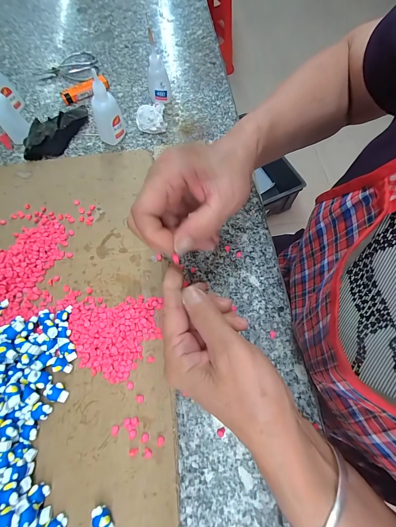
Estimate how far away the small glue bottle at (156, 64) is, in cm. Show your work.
Opposite edges: (146, 15), (161, 102)
Real span: about 13.3 cm
Span in pixels = sqrt((161 - 146)^2 + (102 - 15)^2) = 88 px
Focal length: about 230 px
Distance = focal length * real span / span in pixels = 230 * 13.3 / 88 = 34.8 cm
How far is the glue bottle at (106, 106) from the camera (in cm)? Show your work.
Opposite edges: (93, 68), (112, 145)
Real span: about 11.0 cm
Span in pixels = sqrt((112 - 93)^2 + (145 - 68)^2) = 79 px
Distance = focal length * real span / span in pixels = 230 * 11.0 / 79 = 32.0 cm
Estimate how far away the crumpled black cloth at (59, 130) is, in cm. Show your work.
Opposite edges: (25, 139), (87, 122)
Real span: about 9.8 cm
Span in pixels = sqrt((87 - 25)^2 + (139 - 122)^2) = 64 px
Distance = focal length * real span / span in pixels = 230 * 9.8 / 64 = 35.2 cm
